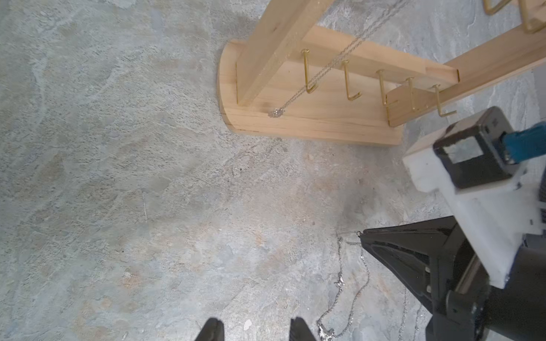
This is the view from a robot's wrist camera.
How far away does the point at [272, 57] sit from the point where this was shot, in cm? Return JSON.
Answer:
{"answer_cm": 17.7}
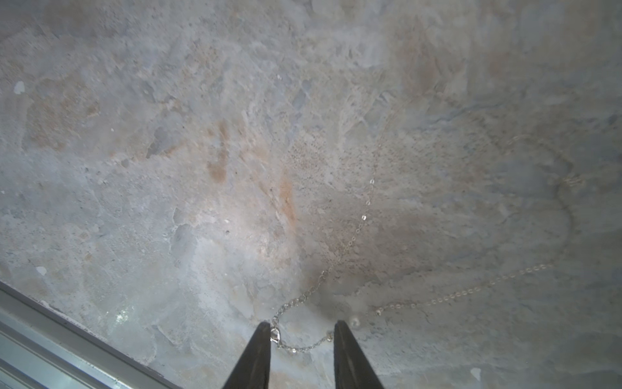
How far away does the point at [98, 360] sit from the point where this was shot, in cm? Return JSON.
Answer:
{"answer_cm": 15.5}
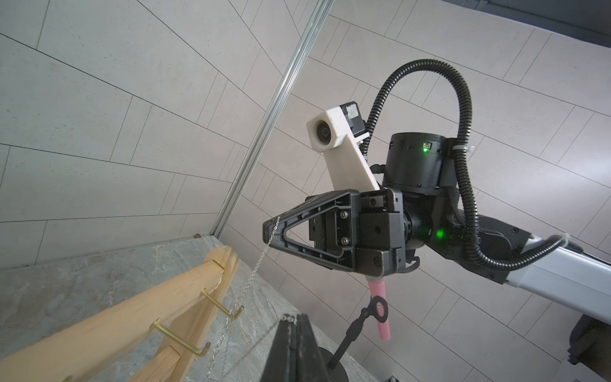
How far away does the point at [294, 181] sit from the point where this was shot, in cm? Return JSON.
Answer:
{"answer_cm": 71.4}
